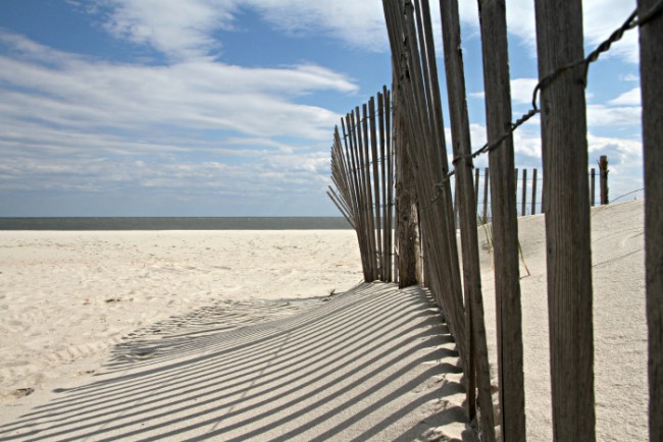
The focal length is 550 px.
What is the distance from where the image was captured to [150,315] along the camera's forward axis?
5.73m

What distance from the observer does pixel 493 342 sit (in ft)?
7.59

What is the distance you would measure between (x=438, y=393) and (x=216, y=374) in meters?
1.40

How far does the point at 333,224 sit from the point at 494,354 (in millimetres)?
42078

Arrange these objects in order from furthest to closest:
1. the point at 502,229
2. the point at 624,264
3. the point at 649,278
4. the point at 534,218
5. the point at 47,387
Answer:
the point at 534,218
the point at 47,387
the point at 624,264
the point at 502,229
the point at 649,278

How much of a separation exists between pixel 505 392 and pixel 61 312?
5.55 metres

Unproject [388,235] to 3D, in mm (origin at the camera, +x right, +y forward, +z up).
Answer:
(464, 4480, -121)

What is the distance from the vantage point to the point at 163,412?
96.0 inches

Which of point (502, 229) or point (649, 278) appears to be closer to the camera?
point (649, 278)

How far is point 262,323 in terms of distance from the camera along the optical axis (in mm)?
4742

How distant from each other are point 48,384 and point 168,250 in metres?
9.50

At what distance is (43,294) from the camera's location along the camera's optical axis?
658cm

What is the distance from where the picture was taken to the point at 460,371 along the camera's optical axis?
205 cm

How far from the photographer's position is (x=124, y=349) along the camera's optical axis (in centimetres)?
439

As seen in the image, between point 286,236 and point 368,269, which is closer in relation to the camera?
point 368,269

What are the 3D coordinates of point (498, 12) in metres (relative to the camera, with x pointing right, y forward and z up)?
(0.34, 1.10, 0.42)

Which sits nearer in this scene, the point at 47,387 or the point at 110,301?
the point at 47,387

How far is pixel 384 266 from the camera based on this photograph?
15.4ft

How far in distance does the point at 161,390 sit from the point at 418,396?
4.92 feet

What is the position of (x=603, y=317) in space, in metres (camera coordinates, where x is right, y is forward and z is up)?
(1.06, 2.13, -0.38)

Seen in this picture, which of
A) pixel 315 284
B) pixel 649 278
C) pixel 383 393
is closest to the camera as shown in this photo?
pixel 649 278

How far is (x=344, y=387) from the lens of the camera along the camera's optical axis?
84.7 inches

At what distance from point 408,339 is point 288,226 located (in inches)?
1520
